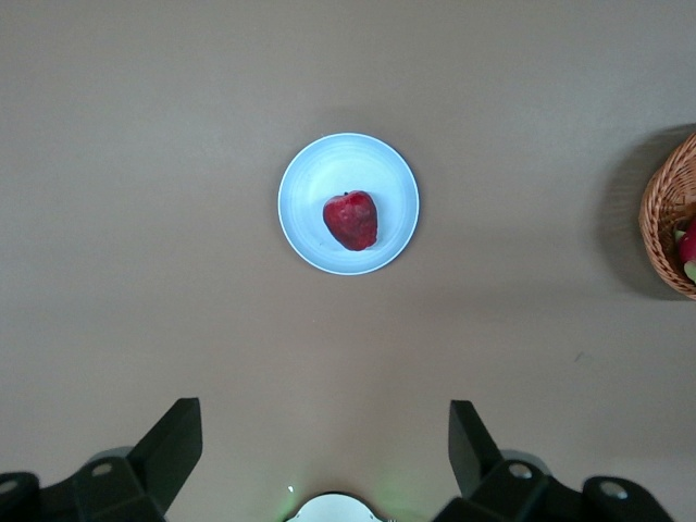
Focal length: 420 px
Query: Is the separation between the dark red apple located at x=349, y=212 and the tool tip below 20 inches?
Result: Yes.
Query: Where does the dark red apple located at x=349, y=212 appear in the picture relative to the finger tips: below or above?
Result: Above.
